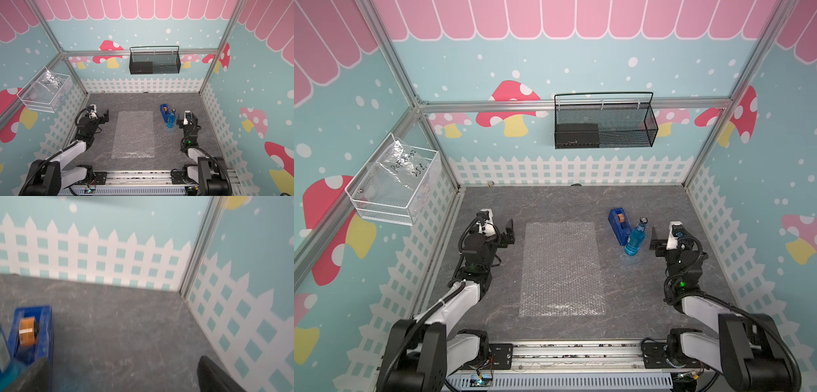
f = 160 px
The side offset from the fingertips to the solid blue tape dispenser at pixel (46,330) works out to 12.4cm left.
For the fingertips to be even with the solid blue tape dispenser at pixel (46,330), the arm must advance 13.1cm.
